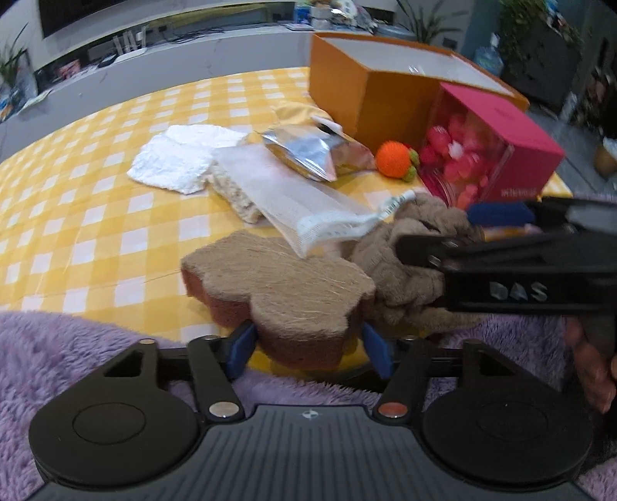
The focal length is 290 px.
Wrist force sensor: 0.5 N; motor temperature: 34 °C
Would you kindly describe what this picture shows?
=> A black gripper is in front of a table with a yellow and white checked cloth, on which sit a brown flower-shaped object, a brown plush item, packets and boxes.
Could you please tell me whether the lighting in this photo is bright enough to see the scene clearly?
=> Yes, bright and clear
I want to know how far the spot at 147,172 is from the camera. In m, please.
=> 0.280
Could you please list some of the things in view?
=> Brown flower-shaped object, white cloth, shiny packet, pink box, orange box
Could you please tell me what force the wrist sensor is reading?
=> The wrist force sensor is reading 0.5 N.
